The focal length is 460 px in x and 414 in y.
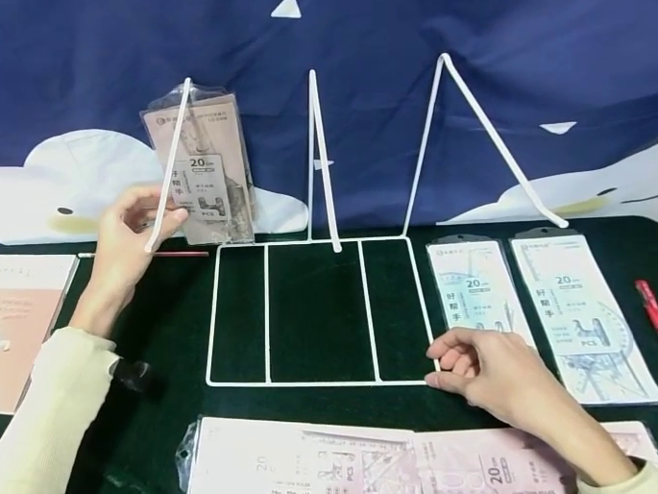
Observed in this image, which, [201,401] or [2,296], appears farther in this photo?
[2,296]

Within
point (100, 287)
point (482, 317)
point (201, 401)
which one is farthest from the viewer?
point (482, 317)

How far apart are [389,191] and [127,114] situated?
0.314 meters

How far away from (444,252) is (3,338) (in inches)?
23.11

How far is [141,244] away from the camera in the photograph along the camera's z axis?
0.457m

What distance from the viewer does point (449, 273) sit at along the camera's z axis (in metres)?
0.606

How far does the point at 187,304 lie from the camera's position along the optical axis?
0.579 m

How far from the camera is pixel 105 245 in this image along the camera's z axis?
1.469 feet

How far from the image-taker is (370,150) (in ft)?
1.675

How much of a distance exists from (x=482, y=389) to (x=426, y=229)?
0.261 meters

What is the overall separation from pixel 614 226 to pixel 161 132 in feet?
1.912

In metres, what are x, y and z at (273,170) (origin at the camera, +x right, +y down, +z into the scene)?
(-0.065, -0.099, 0.528)

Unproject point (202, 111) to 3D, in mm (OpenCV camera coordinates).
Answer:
(-115, -138, 403)

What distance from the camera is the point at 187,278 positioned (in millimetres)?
605

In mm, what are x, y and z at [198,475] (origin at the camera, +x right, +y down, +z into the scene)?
(-132, 255, 456)

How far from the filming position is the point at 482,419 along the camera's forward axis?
1.662ft

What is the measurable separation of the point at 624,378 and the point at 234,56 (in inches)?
20.78

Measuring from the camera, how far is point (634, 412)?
51.3cm

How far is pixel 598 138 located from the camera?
0.459 meters

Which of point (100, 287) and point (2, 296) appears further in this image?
point (2, 296)

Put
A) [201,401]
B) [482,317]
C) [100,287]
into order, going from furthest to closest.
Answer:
[482,317] → [201,401] → [100,287]

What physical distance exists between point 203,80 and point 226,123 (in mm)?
48
